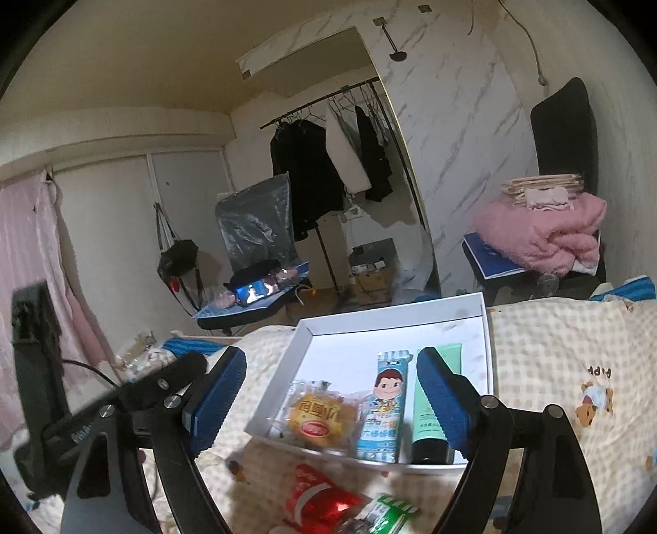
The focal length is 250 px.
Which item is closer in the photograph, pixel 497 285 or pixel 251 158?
pixel 497 285

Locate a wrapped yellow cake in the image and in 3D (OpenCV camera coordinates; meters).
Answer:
(318, 419), at (-0.012, 0.131, 0.216)

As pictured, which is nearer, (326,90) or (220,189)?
(326,90)

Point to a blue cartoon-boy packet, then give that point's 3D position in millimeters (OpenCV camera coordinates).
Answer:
(384,405), at (55, 127, 235)

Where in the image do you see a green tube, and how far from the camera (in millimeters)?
[427, 427], 176 millimeters

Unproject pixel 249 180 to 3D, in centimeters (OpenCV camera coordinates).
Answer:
(-71.1, -88.4, 201.1)

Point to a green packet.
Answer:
(386, 516)

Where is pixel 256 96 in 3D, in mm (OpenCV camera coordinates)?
(-638, -1585, 1679)

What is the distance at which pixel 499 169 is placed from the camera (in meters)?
0.91

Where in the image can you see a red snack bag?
(318, 499)

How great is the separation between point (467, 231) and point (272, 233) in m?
0.97

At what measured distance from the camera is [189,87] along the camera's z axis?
3.781ft

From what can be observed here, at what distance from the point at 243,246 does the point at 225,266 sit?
0.74 meters

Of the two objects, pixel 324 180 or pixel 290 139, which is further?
pixel 324 180

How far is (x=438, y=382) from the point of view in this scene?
88 mm

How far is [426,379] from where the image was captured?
100 mm

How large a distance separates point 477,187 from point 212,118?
6.666 feet

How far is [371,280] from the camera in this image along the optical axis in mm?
1620

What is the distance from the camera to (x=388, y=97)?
0.97 meters

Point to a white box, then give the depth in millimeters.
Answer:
[394, 318], 323 millimeters

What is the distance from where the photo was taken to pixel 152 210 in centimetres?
136.1

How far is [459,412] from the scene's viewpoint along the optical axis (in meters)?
0.07

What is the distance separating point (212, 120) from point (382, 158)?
1490mm
